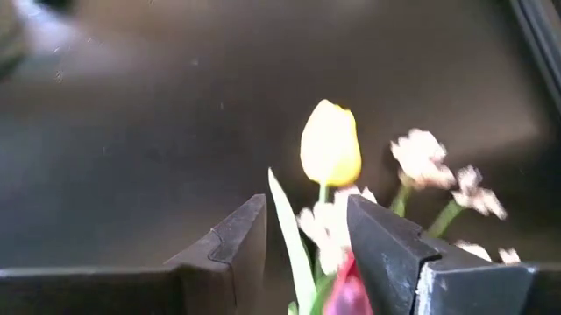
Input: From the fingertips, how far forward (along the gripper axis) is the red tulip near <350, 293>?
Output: About 2.5 centimeters, forward only.
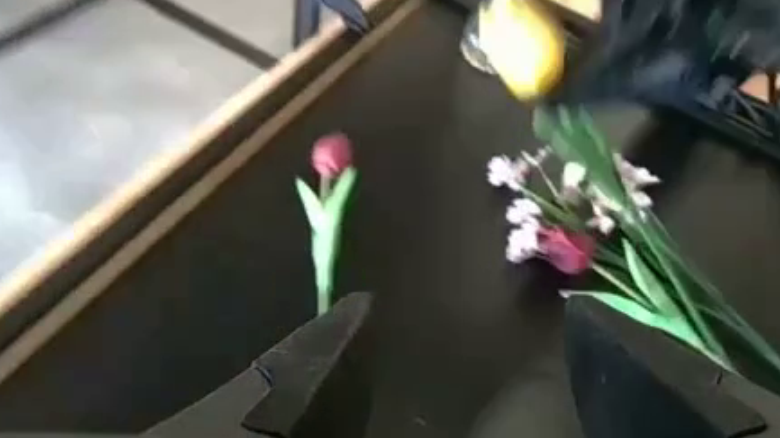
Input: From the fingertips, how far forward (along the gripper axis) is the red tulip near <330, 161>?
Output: About 39.6 centimeters, forward only.
